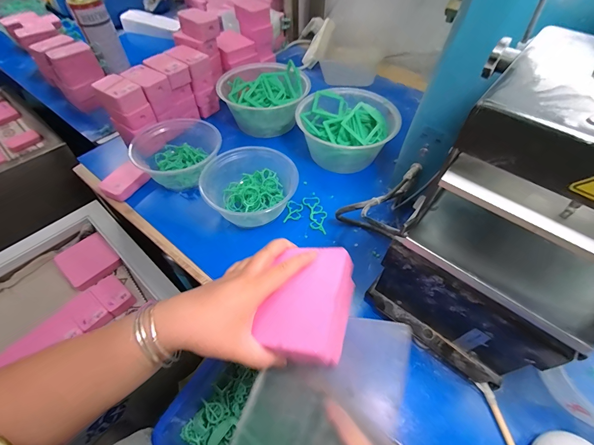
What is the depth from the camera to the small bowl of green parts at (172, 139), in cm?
49.4
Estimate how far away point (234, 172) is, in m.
0.414
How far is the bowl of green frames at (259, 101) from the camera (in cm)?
56.2
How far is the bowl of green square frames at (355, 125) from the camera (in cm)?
51.0
